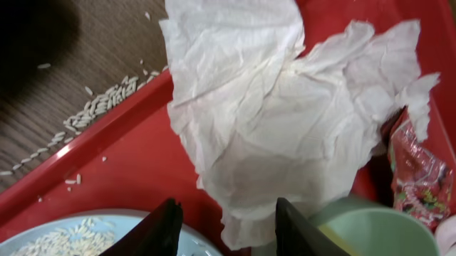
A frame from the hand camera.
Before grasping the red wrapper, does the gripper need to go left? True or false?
false
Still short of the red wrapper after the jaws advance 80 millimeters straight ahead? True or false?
false
